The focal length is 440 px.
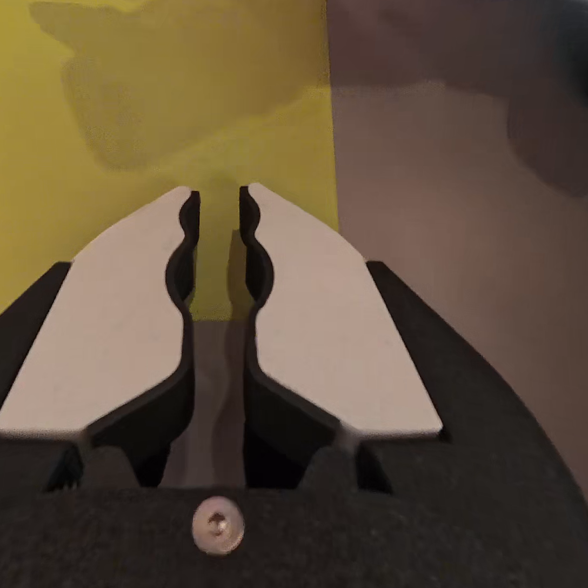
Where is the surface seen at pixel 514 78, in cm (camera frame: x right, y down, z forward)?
(9.8, -10.1, 20.5)

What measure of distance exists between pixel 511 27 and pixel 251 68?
130 millimetres

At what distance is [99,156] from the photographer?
0.14 metres

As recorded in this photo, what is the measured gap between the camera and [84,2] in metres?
0.14

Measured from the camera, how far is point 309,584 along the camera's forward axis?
0.05 metres

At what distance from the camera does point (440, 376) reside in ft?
0.26

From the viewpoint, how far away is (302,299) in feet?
0.29

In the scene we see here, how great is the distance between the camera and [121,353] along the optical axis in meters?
0.07

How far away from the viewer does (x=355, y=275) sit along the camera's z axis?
95 mm

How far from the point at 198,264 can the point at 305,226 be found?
62 mm

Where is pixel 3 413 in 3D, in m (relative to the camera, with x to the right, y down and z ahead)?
(-0.044, 0.017, 0.062)

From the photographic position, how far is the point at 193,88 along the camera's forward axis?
0.16 meters

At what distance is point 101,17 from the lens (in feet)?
0.48

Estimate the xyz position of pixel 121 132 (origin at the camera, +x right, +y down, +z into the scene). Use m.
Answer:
(-0.066, -0.061, 0.148)

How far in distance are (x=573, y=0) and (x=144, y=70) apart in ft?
0.70
